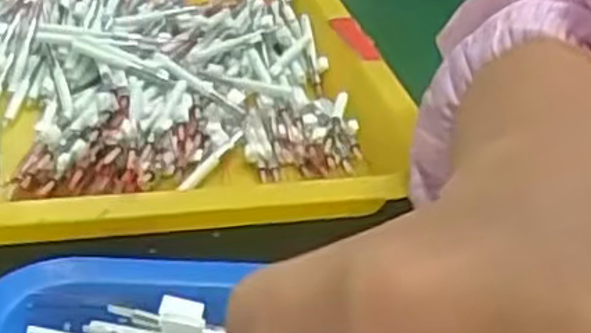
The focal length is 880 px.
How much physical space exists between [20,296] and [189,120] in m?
0.142

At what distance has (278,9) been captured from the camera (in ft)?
1.653

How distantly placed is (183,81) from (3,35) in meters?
0.103

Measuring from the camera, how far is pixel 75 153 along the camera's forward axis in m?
0.369

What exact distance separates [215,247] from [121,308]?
83mm

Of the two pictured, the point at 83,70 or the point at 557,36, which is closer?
the point at 557,36

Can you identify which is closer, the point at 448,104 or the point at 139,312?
the point at 139,312

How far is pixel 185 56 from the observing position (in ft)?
1.489

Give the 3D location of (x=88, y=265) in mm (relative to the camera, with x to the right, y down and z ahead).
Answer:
(-72, 34, 302)

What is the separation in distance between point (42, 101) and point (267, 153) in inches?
4.45

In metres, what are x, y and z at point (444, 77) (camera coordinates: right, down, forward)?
(0.055, -0.033, 0.337)

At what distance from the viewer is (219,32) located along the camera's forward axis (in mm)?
473

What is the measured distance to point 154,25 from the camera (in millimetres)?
449

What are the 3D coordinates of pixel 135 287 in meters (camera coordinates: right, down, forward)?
(-0.055, 0.042, 0.300)

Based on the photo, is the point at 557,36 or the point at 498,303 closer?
the point at 498,303

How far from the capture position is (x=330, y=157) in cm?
40.4

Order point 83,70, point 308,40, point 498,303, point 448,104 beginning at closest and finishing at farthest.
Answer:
point 498,303, point 448,104, point 83,70, point 308,40

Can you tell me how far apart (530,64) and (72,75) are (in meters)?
0.223

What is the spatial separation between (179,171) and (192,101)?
0.040 metres

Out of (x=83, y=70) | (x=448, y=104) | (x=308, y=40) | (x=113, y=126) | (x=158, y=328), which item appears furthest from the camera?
(x=308, y=40)

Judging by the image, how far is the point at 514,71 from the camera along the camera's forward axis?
306mm

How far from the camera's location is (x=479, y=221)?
0.376 ft

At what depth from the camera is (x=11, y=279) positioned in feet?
0.954
